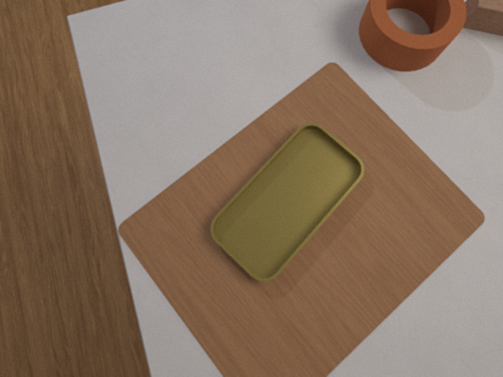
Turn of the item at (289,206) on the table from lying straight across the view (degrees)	47 degrees
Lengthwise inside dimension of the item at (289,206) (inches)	6.7 inches
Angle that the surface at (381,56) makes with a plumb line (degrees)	0 degrees
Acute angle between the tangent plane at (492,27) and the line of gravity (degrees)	0 degrees
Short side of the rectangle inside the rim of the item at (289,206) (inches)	3.4 inches
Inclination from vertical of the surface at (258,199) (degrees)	90 degrees
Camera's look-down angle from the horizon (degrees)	79 degrees
